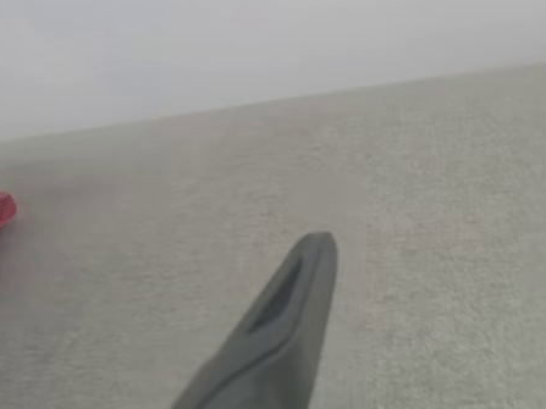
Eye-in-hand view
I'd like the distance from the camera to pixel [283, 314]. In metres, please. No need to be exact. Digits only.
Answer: 0.09
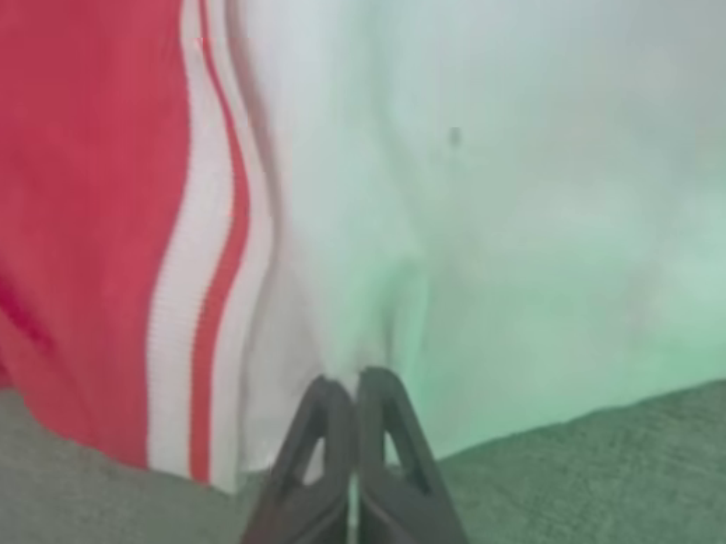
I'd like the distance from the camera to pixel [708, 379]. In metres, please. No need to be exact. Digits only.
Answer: 0.11
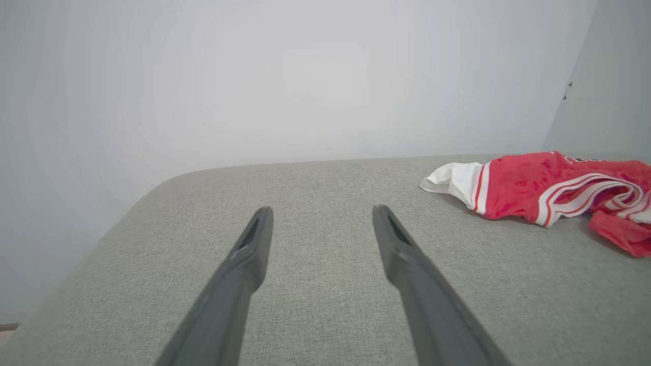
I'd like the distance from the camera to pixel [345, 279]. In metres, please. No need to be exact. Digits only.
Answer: 0.25
